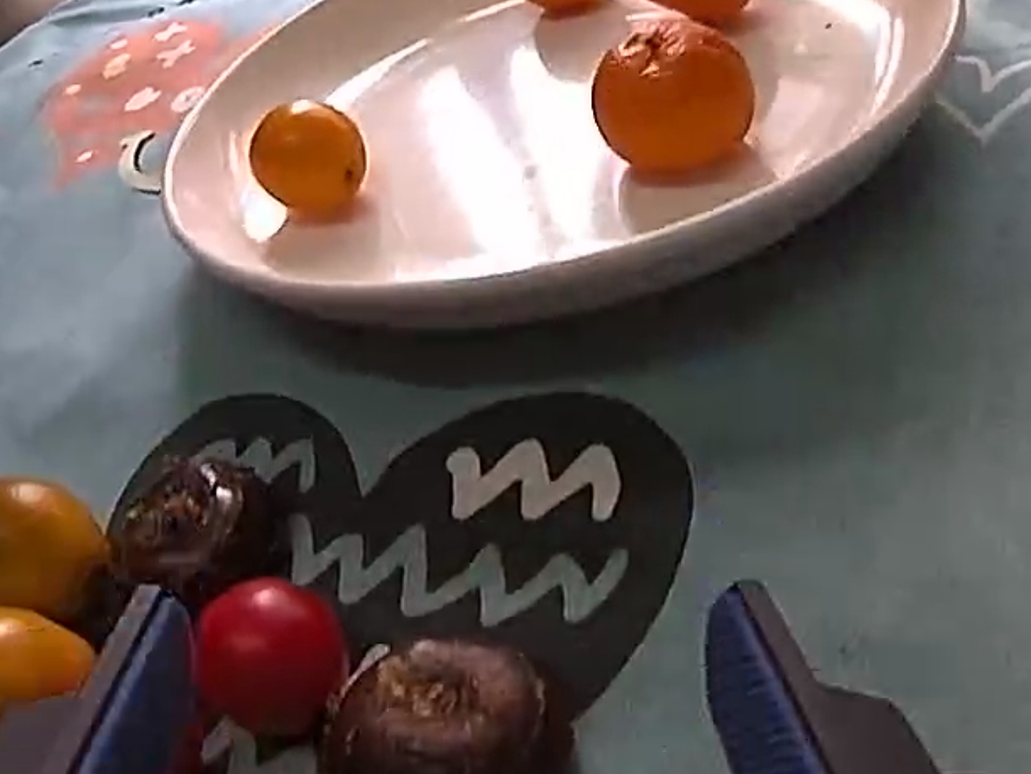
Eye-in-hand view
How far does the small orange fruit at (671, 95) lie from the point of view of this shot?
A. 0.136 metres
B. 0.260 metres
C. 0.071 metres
B.
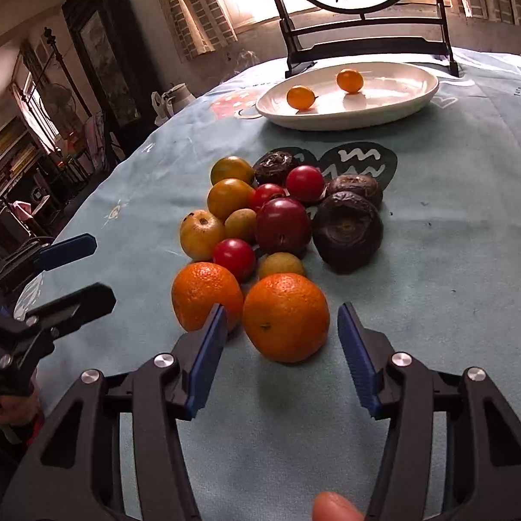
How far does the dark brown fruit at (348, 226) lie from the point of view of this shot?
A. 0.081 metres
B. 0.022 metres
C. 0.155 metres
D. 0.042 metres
C.
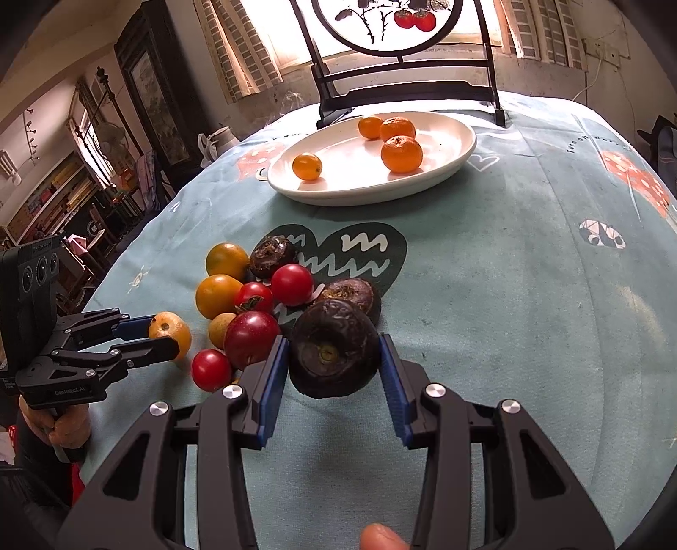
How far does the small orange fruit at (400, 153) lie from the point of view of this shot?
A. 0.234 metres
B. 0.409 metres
A.
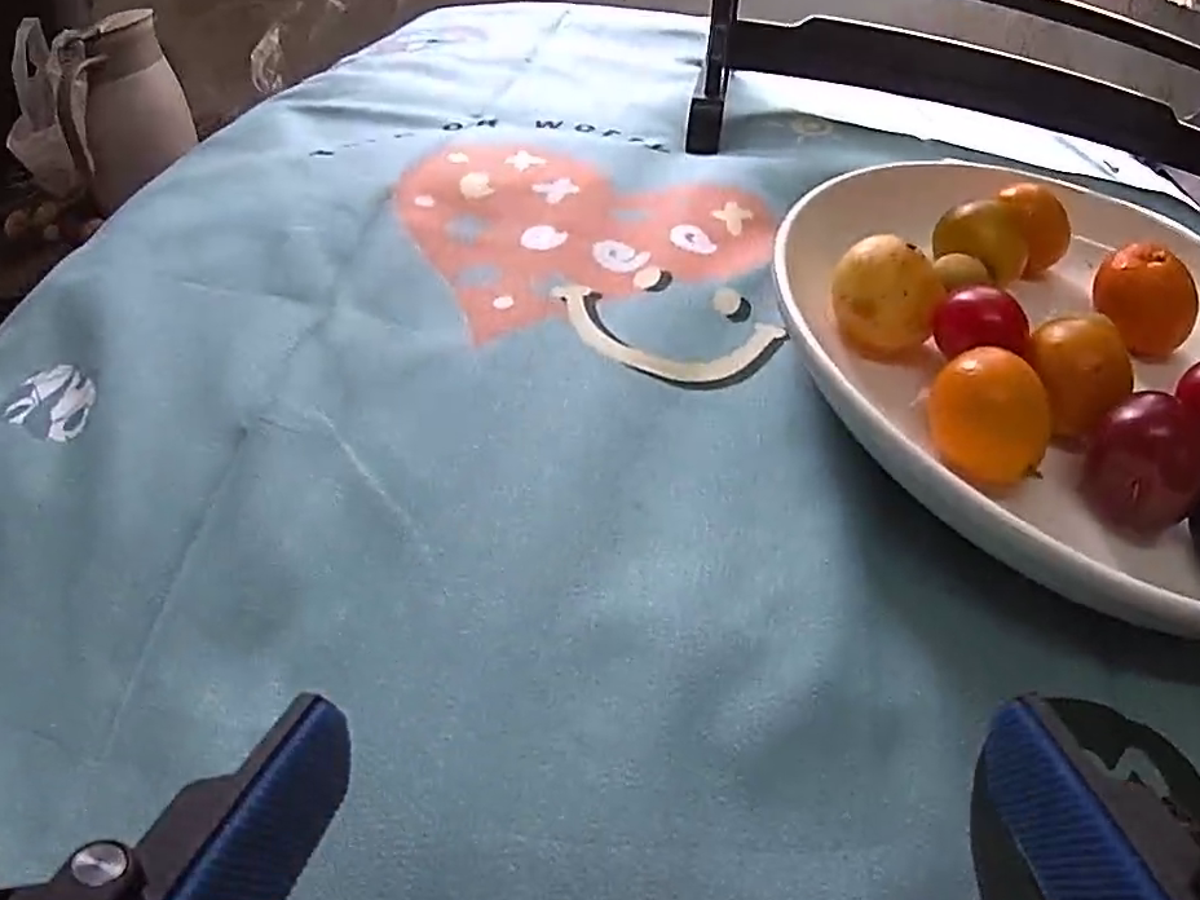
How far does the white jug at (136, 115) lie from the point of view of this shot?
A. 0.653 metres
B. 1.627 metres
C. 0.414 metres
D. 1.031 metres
A.
